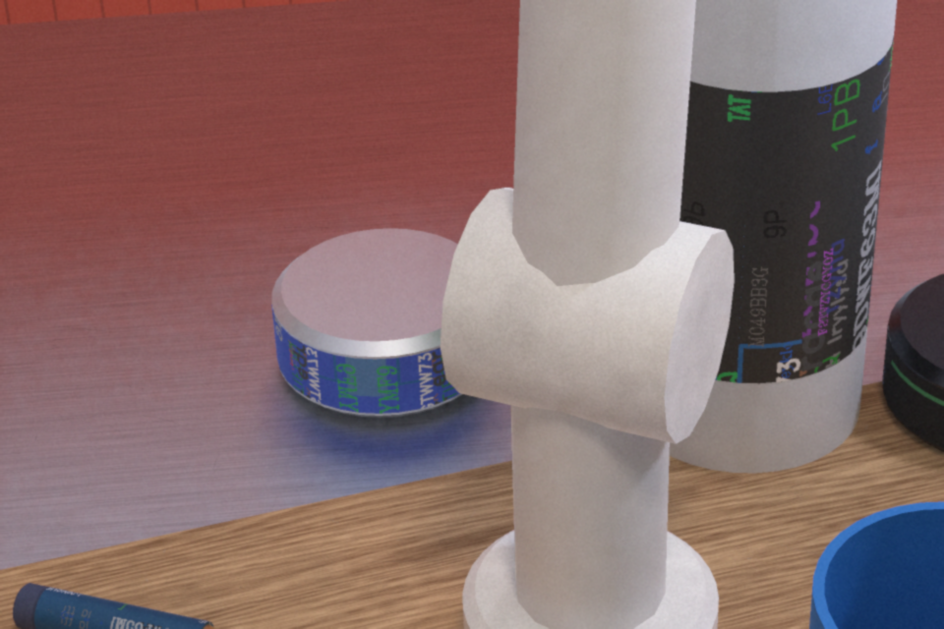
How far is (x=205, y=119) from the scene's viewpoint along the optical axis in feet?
3.256

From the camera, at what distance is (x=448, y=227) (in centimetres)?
90.9

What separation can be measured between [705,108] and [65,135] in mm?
397

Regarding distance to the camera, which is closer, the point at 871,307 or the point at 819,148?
the point at 819,148

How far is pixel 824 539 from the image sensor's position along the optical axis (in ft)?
2.412

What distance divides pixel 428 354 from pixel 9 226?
23.4cm

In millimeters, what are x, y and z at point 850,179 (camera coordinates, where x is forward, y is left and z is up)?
(707, -125, 45)

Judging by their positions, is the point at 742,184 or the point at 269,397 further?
the point at 269,397

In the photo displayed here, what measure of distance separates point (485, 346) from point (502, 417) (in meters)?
0.210

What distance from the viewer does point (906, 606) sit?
594mm

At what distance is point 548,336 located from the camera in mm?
582

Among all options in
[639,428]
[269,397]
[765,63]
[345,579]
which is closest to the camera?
[639,428]

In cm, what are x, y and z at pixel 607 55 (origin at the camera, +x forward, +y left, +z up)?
(54.8, -3.5, 6.6)

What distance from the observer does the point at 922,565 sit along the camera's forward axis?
23.07 inches

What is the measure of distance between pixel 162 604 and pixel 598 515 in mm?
176

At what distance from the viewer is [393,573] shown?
728 millimetres

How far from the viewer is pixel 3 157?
96.9cm
